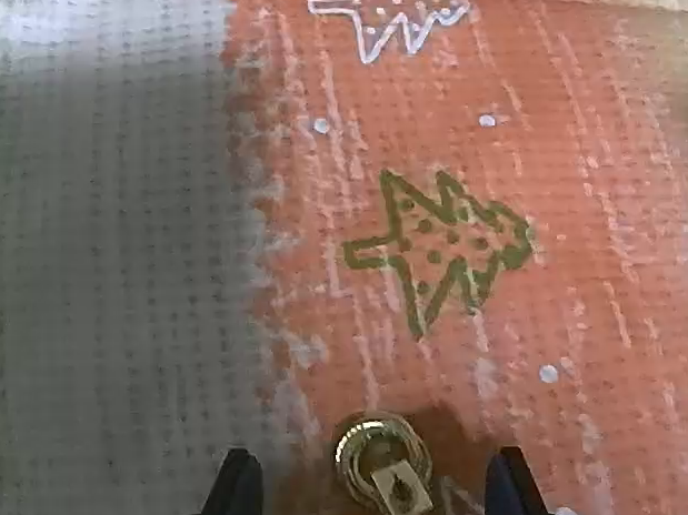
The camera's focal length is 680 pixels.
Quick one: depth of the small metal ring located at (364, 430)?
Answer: 13.4 cm
